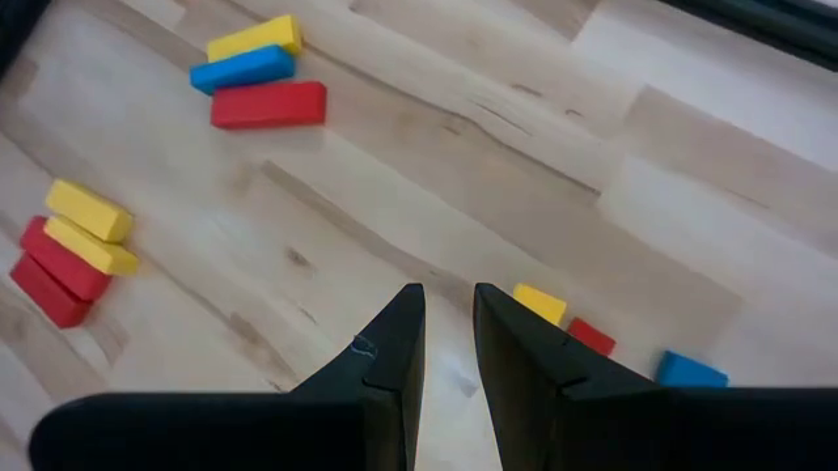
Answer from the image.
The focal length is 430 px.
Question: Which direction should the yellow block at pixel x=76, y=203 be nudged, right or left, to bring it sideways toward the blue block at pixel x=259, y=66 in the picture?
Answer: right

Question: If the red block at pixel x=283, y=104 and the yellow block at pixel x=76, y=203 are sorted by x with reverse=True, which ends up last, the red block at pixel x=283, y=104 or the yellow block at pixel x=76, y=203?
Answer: the yellow block

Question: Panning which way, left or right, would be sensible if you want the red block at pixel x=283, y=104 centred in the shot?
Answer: left

